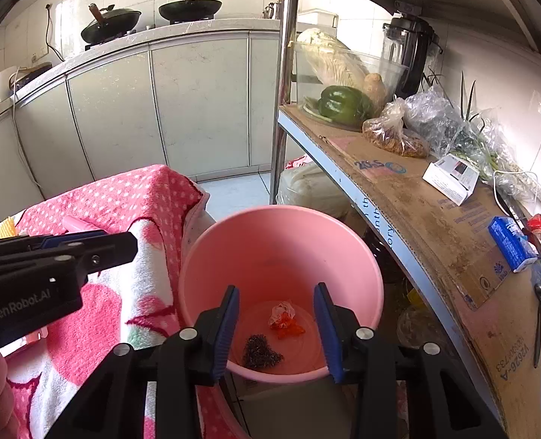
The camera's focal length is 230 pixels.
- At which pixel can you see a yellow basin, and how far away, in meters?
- no yellow basin visible
- At which pixel can you see a bucket, and how far away, in meters?
- (280, 253), 0.361 metres
